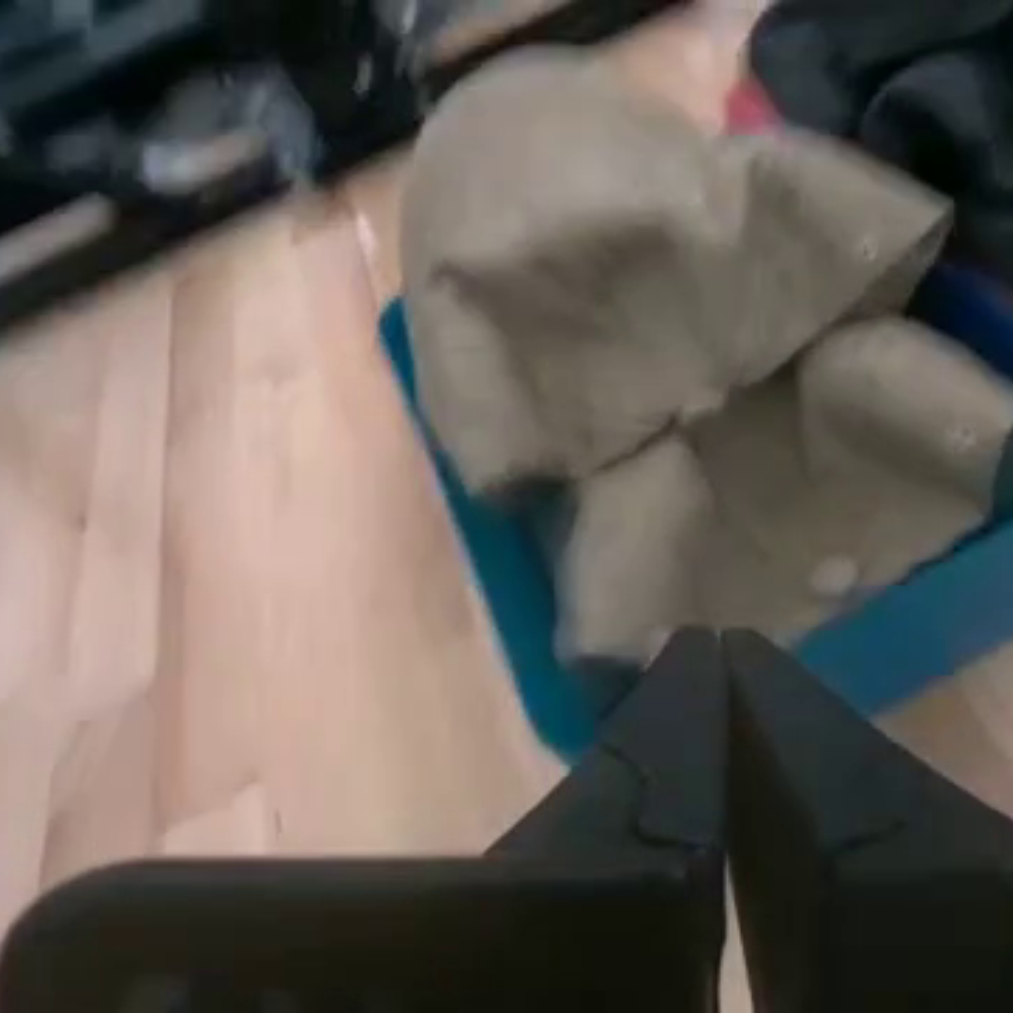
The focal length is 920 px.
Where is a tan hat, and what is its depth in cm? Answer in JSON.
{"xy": [682, 336], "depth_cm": 29.5}
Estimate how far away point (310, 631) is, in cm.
38.0
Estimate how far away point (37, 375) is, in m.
0.615
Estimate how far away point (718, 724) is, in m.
0.078
